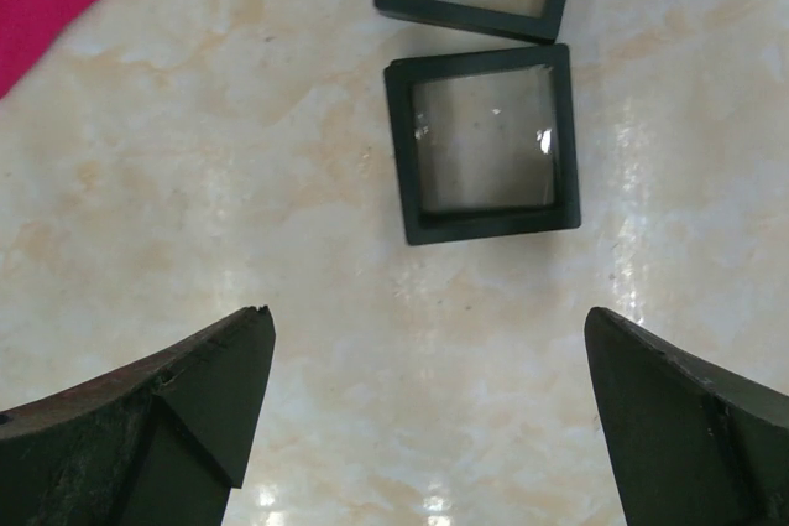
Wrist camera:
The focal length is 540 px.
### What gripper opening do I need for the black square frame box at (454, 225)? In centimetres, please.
Approximately 6.9 cm

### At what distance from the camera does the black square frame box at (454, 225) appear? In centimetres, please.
Approximately 21.4 cm

